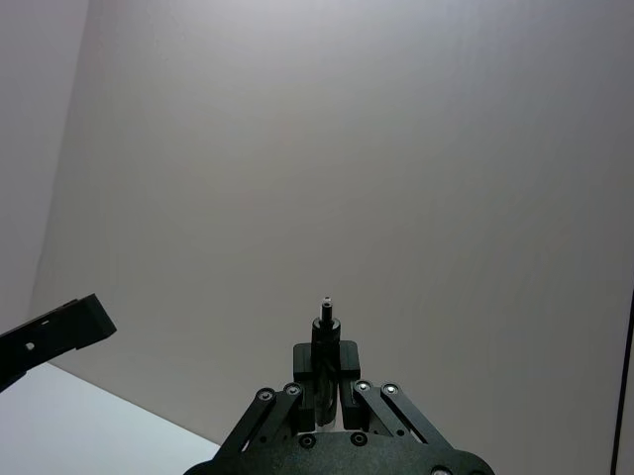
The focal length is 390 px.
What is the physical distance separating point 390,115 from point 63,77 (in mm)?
604

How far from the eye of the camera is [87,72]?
0.739 m

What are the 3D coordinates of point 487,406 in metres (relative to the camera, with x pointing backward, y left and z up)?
(-0.406, -0.181, -0.177)

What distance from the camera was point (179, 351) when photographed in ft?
1.994

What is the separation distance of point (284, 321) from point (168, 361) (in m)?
0.223

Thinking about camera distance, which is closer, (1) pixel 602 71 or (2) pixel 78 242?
(1) pixel 602 71

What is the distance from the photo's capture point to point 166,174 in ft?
2.095

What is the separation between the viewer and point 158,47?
663mm

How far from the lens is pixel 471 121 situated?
1.419 feet

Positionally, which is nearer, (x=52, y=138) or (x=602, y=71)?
(x=602, y=71)

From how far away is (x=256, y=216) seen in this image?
1.848ft

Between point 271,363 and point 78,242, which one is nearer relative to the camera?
point 271,363

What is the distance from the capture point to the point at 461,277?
1.404 feet

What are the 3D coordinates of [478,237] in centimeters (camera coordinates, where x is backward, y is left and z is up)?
(-42.1, -17.7, 0.0)

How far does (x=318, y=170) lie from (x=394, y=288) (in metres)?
0.184

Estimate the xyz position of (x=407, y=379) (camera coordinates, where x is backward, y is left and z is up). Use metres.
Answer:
(-0.449, -0.107, -0.164)

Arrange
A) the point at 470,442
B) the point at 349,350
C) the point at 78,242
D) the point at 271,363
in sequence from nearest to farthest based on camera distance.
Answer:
the point at 349,350 → the point at 470,442 → the point at 271,363 → the point at 78,242

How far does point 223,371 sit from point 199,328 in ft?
0.248

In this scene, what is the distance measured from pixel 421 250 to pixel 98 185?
59.2 cm

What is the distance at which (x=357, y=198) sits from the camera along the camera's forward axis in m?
0.493

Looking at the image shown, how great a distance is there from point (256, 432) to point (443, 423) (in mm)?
367

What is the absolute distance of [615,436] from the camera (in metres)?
0.354

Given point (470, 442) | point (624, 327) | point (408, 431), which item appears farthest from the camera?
point (470, 442)
